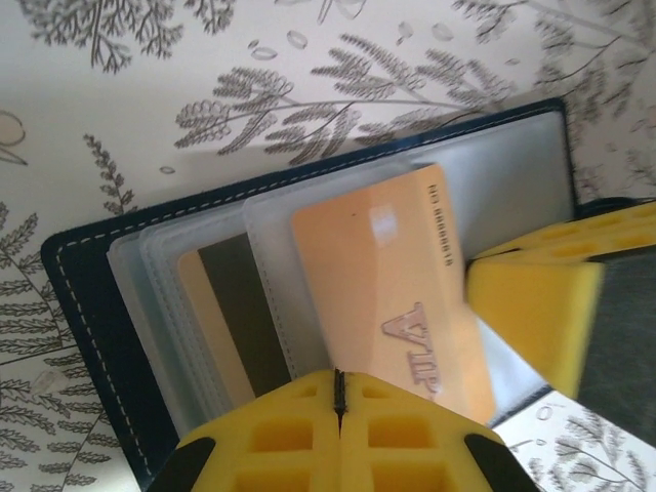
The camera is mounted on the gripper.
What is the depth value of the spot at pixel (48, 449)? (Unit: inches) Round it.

4 inches

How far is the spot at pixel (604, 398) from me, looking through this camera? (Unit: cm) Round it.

9 centimetres

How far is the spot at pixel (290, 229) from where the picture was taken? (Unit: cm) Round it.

10 centimetres

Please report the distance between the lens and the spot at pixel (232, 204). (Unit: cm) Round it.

10 centimetres

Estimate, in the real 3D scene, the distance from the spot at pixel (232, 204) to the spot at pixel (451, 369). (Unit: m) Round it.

0.08 metres

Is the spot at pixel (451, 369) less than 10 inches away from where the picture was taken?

yes

